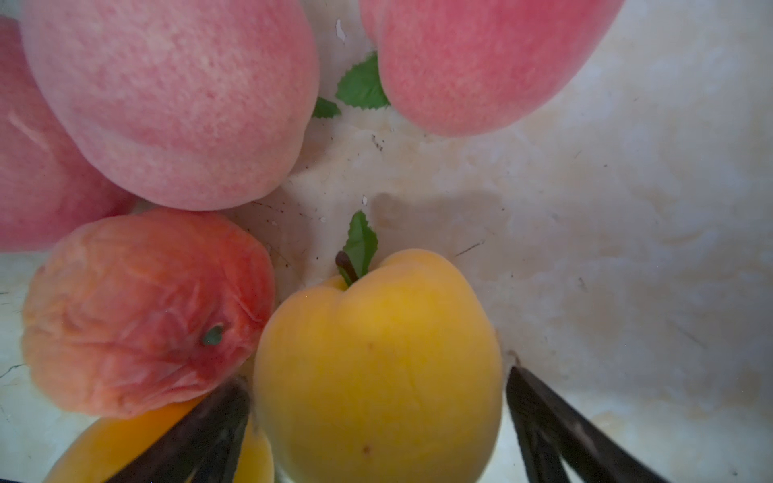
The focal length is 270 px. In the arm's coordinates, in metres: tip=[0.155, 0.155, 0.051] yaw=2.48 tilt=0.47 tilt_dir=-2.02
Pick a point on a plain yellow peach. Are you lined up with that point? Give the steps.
Plain yellow peach: at (376, 368)
Where the gripper would land: (379, 387)
Error right in the image ≈ 0.001 m
Error up in the image ≈ 0.017 m
Image right, in the arm's axes = (cos(yaw), sin(yaw)) = (cos(2.48), sin(2.48)) = (-0.789, 0.614)
Image up, in the arm's axes = (-sin(yaw), cos(yaw)) = (-0.614, -0.789)
Move = error right × image right + error up × image up = 0.001 × (-0.789, 0.614) + 0.017 × (-0.614, -0.789) = (-0.011, -0.013) m
Goal = tip + move = (0.155, 0.155) + (-0.011, -0.013) = (0.144, 0.142) m
Distance to move = √((-0.011)² + (-0.013)²) = 0.017 m
Lined up (within 0.02 m)? 0.017 < 0.02, so yes
